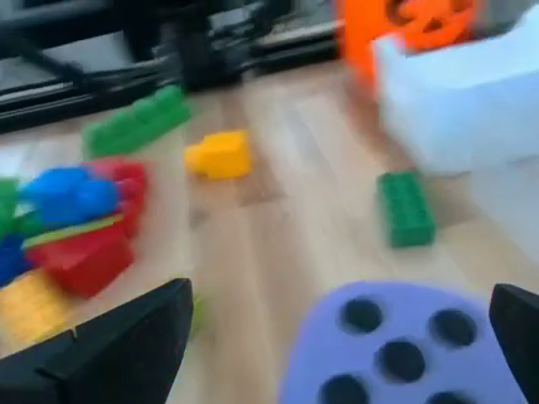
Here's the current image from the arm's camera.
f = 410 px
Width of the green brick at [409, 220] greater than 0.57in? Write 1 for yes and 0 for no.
1

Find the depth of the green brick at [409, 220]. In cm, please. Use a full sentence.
In this image, the depth of the green brick at [409, 220] is roughly 28.2cm.

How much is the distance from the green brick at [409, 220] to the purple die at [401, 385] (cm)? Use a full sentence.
The vector from the green brick at [409, 220] to the purple die at [401, 385] has a length of 16.3cm.

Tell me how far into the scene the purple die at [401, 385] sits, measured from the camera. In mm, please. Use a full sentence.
The estimated depth of the purple die at [401, 385] from the camera is 136mm.

